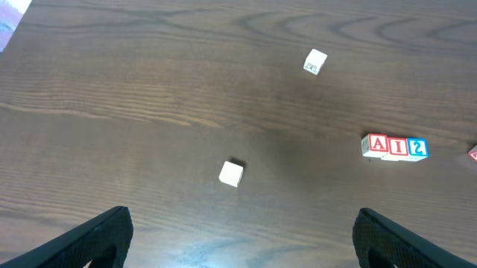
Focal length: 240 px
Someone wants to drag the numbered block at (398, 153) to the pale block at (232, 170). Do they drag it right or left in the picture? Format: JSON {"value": "left"}
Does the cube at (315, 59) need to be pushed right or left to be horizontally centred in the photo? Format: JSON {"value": "left"}
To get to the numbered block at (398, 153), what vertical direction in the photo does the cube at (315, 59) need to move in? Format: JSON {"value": "down"}
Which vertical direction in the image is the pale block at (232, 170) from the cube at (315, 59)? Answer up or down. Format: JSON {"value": "down"}
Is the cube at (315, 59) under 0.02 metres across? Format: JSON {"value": false}
